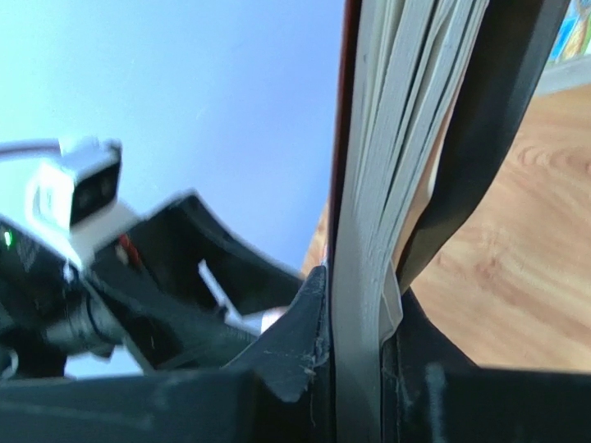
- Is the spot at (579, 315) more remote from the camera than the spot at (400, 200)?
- yes
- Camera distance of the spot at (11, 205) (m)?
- 0.809 meters
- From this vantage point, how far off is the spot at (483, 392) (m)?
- 0.033 meters
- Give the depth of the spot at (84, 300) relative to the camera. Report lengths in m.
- 0.370 meters
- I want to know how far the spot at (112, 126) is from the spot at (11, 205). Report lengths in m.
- 0.181 meters
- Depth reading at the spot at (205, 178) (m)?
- 0.843 meters
